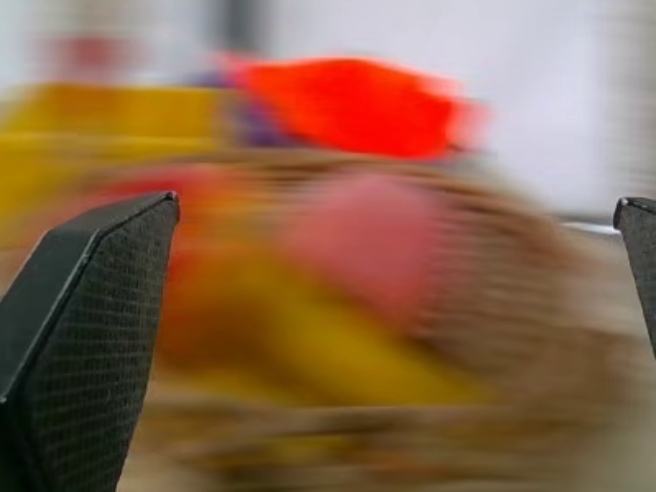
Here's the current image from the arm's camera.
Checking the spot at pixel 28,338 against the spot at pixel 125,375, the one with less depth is the spot at pixel 28,338.
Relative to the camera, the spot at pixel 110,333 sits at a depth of 7.7 centimetres.
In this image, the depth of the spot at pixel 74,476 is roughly 6.9 centimetres.
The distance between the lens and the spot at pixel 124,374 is 8.2 centimetres.
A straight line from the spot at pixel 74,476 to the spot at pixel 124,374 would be 1.5 centimetres long.
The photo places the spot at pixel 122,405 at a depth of 8.1 centimetres.
